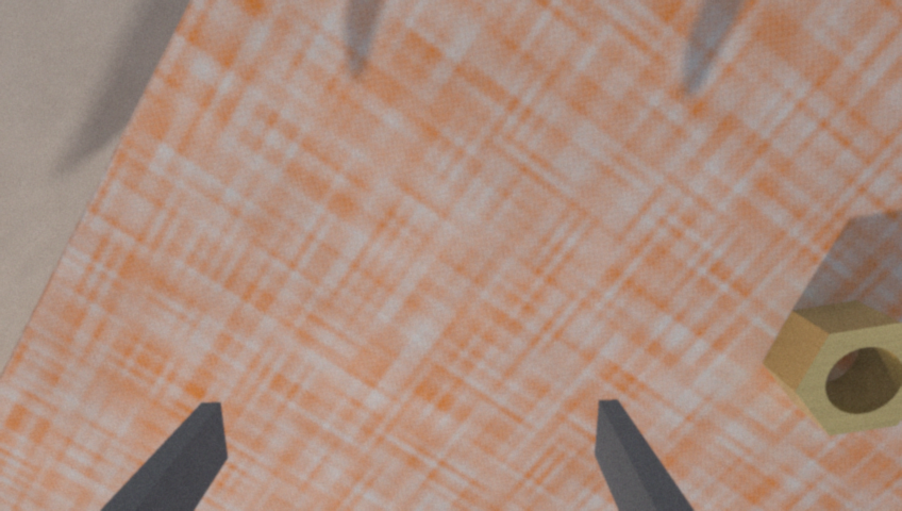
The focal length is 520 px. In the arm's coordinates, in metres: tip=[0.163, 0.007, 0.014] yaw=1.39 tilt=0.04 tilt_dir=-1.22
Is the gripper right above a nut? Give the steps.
Nut: at (859, 385)
Spot straight below the gripper: (426, 337)
Gap right in the image ≈ 0.156 m
Gap up in the image ≈ -0.013 m
Image right, in the arm's axes = (cos(yaw), sin(yaw)) = (cos(1.39), sin(1.39)) = (0.180, 0.984)
Image up, in the arm's axes = (-sin(yaw), cos(yaw)) = (-0.984, 0.180)
Move = gap right × image right + gap up × image up = 0.156 × (0.180, 0.984) + (-0.013) × (-0.984, 0.180) = (0.041, 0.151) m
Target = tip + move = (0.163, 0.007) + (0.041, 0.151) = (0.204, 0.158) m
Distance to move = √(0.041² + 0.151²) = 0.156 m
Lined up (within 0.02 m)? 0.156 ≥ 0.02, so no
